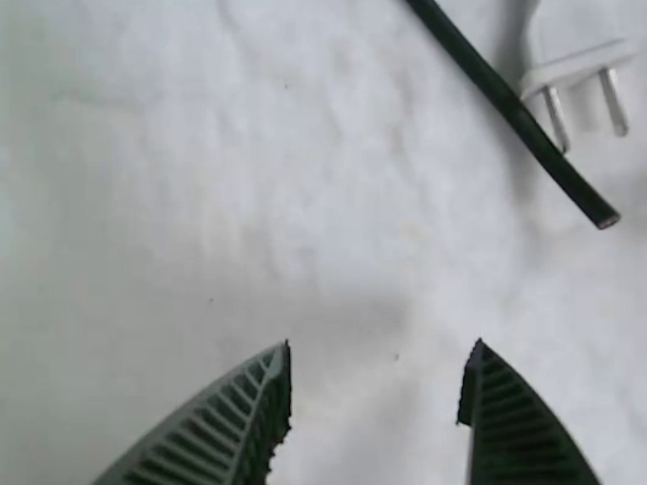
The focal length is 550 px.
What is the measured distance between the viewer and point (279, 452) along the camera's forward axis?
0.489ft

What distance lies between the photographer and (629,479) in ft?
0.441

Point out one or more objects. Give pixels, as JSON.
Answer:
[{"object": "dark cord", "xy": [480, 78]}]

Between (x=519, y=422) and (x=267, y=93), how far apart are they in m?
0.096

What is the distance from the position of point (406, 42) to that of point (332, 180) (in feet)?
0.123

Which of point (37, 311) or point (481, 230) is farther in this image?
point (37, 311)

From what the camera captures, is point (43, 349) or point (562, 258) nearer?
point (562, 258)

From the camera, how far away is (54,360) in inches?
6.30

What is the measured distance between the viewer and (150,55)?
0.479 ft

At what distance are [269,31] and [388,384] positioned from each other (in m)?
0.095

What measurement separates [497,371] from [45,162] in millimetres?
130

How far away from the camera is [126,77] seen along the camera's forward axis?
5.82 inches

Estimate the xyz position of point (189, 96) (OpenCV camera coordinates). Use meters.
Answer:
(-0.035, -0.038, 0.145)

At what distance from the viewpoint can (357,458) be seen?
0.146 m

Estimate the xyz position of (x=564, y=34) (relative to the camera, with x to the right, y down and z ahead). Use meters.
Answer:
(0.052, -0.044, 0.120)

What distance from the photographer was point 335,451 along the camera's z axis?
0.483ft

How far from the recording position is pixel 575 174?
0.124m
